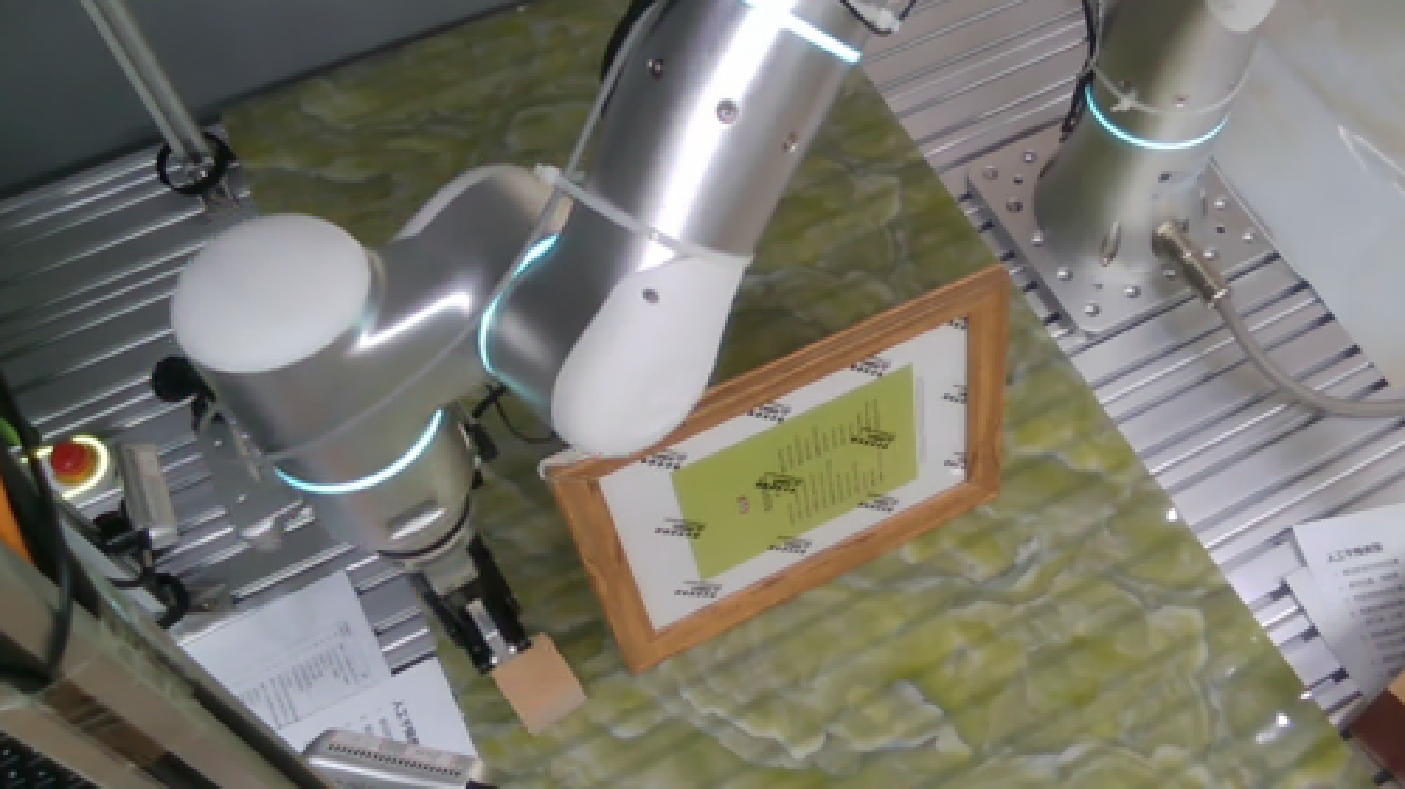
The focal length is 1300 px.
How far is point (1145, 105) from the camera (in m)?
1.051
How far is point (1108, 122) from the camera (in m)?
1.092
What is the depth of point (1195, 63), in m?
1.002
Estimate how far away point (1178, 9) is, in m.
0.967
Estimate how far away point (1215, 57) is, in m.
0.999
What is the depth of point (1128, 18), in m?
1.009
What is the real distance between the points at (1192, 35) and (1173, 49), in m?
0.020
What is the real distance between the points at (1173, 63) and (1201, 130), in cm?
9.1
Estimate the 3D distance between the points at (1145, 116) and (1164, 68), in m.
0.054
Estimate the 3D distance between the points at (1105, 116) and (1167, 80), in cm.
7.8
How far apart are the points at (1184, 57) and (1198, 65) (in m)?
0.015
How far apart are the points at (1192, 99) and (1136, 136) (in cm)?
6.0
